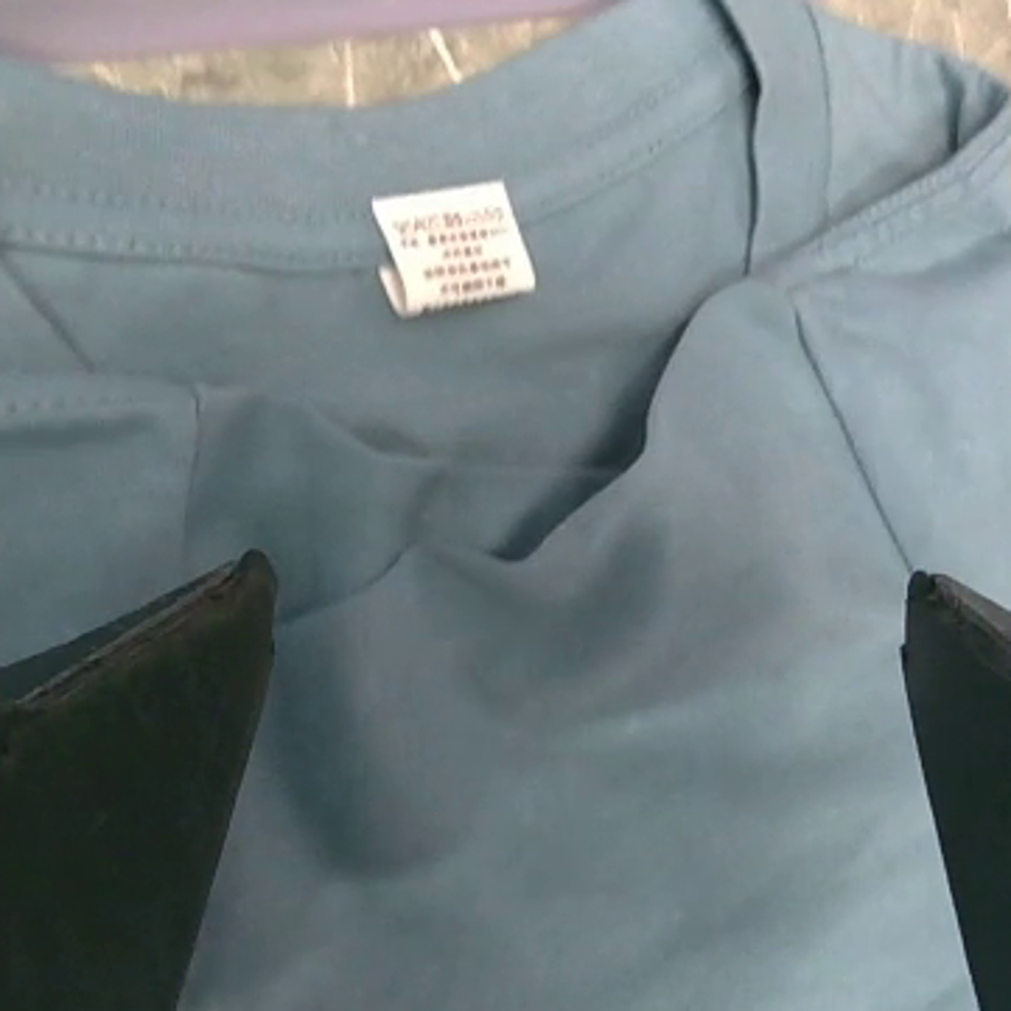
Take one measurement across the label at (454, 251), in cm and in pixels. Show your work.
Actual size ≈ 2.1 cm
Edge pixels: (445, 188), (462, 305)
Apparent size = √((462 − 445)² + (305 − 188)²) = 118 px
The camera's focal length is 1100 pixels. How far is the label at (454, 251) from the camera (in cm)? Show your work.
Depth = focal length × actual size ÷ apparent size = 1100 × 2.1 ÷ 118 = 19.6 cm
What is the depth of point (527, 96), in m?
0.21
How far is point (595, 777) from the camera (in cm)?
19.9
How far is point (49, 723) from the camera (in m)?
0.09
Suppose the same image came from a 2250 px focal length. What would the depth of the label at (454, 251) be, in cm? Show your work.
Depth = focal length × actual size ÷ apparent size = 2250 × 2.1 ÷ 118 = 40.0 cm
